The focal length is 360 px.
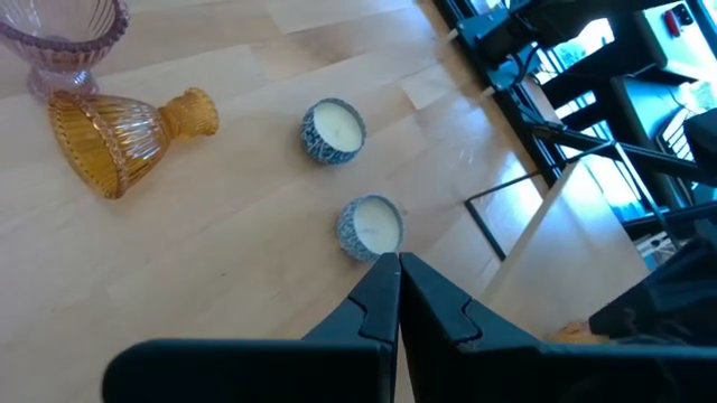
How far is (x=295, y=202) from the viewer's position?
332 millimetres

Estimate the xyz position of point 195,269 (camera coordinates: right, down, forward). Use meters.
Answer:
(-0.124, 0.048, 0.269)

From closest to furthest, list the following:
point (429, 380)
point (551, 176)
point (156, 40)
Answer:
point (429, 380) < point (156, 40) < point (551, 176)

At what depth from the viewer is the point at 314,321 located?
307 mm

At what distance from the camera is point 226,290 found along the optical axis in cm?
27.6

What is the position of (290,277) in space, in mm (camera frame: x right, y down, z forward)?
(-60, 61, 308)

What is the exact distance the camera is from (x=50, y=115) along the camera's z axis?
22.3 centimetres

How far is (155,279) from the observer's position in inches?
9.93

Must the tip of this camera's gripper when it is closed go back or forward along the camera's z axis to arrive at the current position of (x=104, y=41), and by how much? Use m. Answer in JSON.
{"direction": "forward", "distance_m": 0.089}

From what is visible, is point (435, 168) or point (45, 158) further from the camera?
point (435, 168)

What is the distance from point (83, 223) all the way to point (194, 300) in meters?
0.089

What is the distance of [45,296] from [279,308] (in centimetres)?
15.0

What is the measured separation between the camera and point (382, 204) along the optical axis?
0.347 m

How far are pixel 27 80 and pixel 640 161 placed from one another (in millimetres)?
676

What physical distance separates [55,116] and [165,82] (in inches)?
3.70

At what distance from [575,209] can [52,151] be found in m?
0.403

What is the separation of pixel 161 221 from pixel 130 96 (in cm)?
10.3

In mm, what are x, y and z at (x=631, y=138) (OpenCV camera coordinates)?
(580, -144, 772)

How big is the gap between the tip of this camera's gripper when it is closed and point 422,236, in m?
0.303

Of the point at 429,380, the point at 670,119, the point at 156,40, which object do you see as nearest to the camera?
the point at 429,380

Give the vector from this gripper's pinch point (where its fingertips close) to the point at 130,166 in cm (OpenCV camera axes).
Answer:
(-15.3, -4.3, 11.3)

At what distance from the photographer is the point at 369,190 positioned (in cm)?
38.5

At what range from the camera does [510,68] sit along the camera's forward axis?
1.940 ft

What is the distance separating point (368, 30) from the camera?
1.530 ft

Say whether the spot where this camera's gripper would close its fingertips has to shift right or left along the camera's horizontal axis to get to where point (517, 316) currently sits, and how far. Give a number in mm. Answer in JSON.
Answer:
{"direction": "right", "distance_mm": 88}

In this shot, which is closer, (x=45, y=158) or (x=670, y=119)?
(x=45, y=158)

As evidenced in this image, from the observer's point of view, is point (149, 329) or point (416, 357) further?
point (149, 329)
